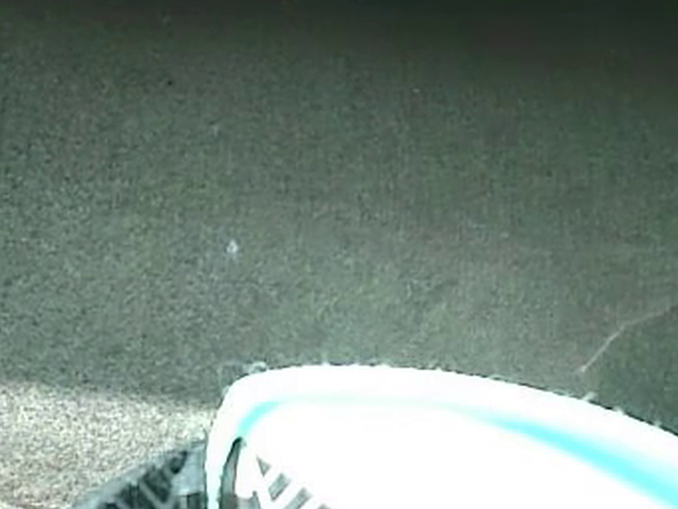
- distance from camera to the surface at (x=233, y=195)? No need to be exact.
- 298 mm.
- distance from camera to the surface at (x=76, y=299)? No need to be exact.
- 287 mm.
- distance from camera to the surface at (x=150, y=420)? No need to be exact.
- 280 mm.
